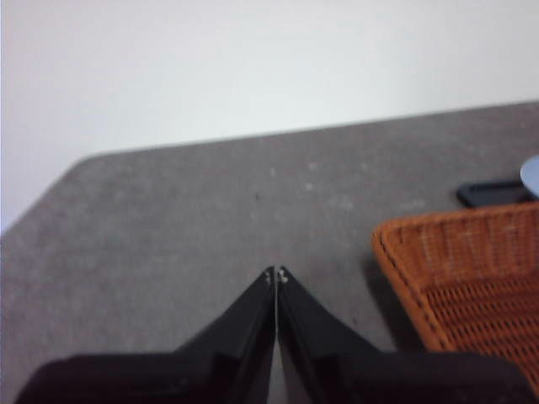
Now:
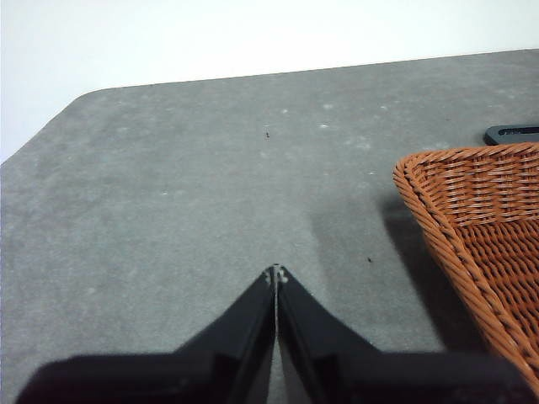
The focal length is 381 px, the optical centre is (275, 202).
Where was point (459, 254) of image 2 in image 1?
[429, 321]
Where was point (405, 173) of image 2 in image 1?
[381, 240]
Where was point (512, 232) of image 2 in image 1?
[483, 289]
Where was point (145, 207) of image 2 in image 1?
[141, 274]
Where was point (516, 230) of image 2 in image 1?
[487, 286]
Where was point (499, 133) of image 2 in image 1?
[470, 191]
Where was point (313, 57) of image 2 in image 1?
[298, 119]
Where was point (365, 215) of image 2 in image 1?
[349, 275]
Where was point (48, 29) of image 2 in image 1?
[49, 102]
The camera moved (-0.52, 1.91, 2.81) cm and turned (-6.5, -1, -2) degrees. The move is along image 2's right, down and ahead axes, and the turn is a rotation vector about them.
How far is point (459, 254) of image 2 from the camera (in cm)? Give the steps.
Same point in image 1: (429, 321)
Lens distortion: small
Corrected for the turn = (429, 321) rotated by (6.5, 1, 2) degrees = (429, 281)
Disparity in x = 429 - 459 = -30 px
Pixels from centre = 429 - 275 = 154 px
Depth = (focal length × move right - pixels from centre × move ahead) / disparity = (381 × (-0.52) - 154 × 2.81) / (-30) = (-198.12 - 432.74) / (-30) = -630.86 / (-30) = 21.0 cm
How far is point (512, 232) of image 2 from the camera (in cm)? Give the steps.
Same point in image 1: (483, 289)
Lens distortion: small
Corrected for the turn = (483, 289) rotated by (6.5, 1, 2) degrees = (485, 252)
Disparity in x = 485 - 512 = -27 px
Pixels from centre = 485 - 275 = 210 px
Depth = (focal length × move right - pixels from centre × move ahead) / disparity = (381 × (-0.52) - 210 × 2.81) / (-27) = (-198.12 - 590.1) / (-27) = -788.22 / (-27) = 29.2 cm
